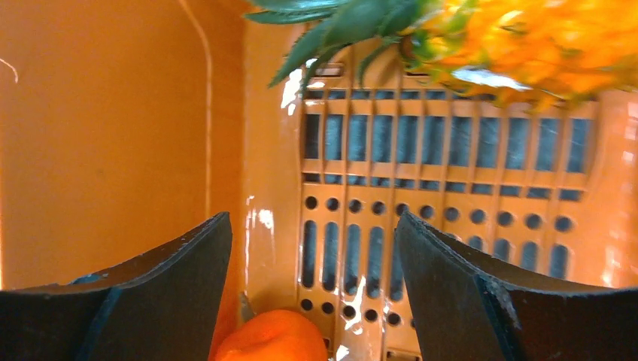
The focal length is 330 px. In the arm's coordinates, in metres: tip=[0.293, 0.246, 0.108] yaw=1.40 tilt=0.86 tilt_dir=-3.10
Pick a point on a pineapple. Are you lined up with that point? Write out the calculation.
Pineapple: at (557, 45)
Spot straight below the gripper: (343, 199)
Gap right in the image ~ 0.095 m
Gap up in the image ~ 0.069 m
Image right, in the arm's axes = (cos(yaw), sin(yaw)) = (cos(1.40), sin(1.40)) = (0.170, 0.985)
Image up, in the arm's axes = (-sin(yaw), cos(yaw)) = (-0.985, 0.170)
Move = gap right * image right + gap up * image up = 0.095 * (0.170, 0.985) + 0.069 * (-0.985, 0.170) = (-0.052, 0.105) m
Goal = tip + move = (0.293, 0.246) + (-0.052, 0.105) = (0.241, 0.351) m
Distance to move = sqrt((-0.052)**2 + 0.105**2) = 0.117 m
Lined up (within 0.02 m)? 0.117 >= 0.02, so no
